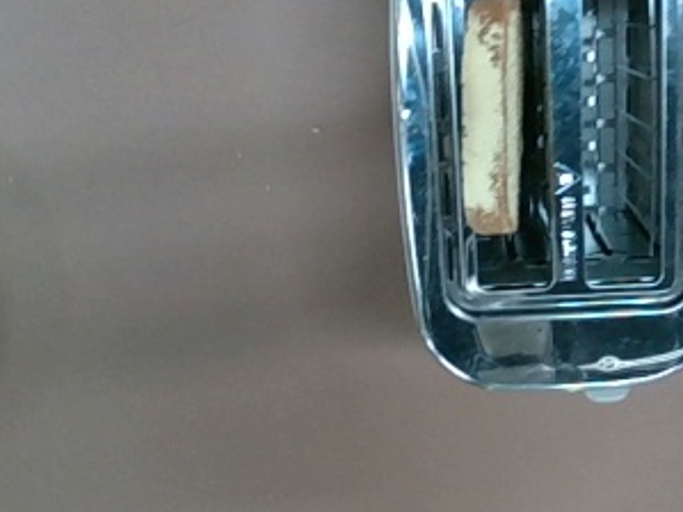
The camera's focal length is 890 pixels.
From the camera, how far is the spot at pixel (x=135, y=156)? 610 mm
Tell me the distance between the camera and the spot at pixel (x=675, y=69). 383 mm
Okay, the spot at pixel (x=645, y=241) versus the spot at pixel (x=608, y=476): which one's closer to the camera? The spot at pixel (x=645, y=241)
Find which of the spot at pixel (x=426, y=499) and the spot at pixel (x=606, y=106) lies farther from the camera. The spot at pixel (x=426, y=499)
What's the 3D distance the spot at pixel (x=76, y=197) to the spot at pixel (x=675, y=69)? 408 mm
Find the depth of the spot at pixel (x=76, y=197). 624 mm
